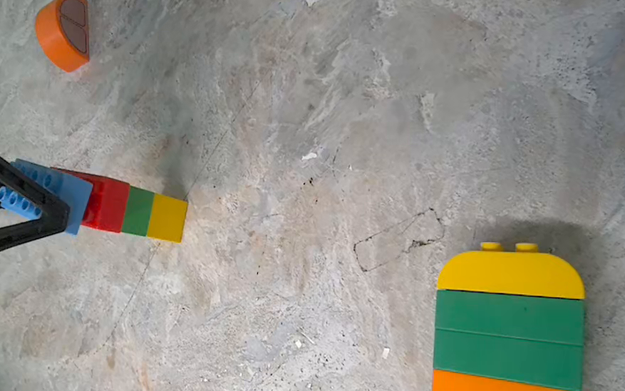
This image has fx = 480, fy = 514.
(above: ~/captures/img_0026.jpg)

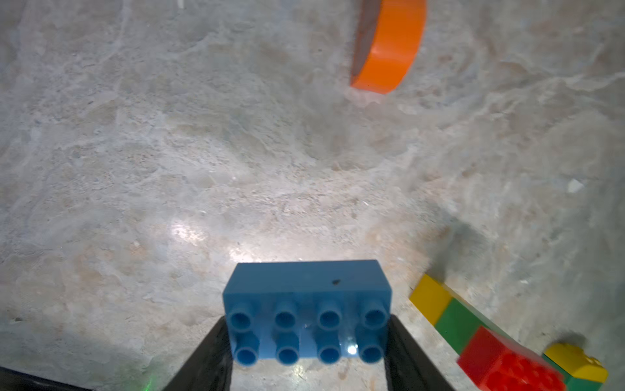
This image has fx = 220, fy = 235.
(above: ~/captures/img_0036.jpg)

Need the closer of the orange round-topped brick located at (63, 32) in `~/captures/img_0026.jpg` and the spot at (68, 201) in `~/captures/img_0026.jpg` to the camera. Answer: spot at (68, 201) in `~/captures/img_0026.jpg`
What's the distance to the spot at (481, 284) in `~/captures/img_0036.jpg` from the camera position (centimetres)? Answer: 25.0
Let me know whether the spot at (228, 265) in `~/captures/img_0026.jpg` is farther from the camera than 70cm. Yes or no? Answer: No
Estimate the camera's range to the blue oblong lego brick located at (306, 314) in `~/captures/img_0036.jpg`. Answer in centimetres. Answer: 8.2
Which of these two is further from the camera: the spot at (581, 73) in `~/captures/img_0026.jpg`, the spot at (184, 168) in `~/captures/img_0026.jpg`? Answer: spot at (184, 168) in `~/captures/img_0026.jpg`
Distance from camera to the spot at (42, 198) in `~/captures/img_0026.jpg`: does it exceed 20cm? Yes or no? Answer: Yes
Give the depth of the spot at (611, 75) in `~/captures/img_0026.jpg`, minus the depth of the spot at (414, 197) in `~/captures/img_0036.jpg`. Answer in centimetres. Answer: 6.9
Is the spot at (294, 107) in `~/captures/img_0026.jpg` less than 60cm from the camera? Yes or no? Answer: Yes
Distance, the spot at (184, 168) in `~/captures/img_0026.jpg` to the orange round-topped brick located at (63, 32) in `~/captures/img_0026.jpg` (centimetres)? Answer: 18.8
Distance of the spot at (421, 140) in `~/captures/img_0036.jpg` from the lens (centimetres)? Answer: 20.0
